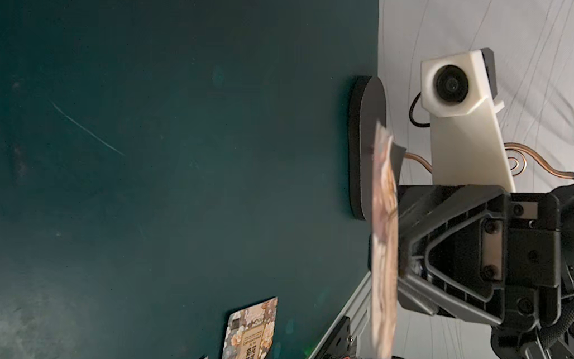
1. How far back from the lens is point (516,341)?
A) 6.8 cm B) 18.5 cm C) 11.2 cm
B) 18.5 cm
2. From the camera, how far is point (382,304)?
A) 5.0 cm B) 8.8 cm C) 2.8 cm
B) 8.8 cm
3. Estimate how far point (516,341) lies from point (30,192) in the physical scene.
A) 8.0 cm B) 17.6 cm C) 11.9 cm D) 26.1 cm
D) 26.1 cm
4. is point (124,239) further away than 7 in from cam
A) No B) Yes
B) Yes
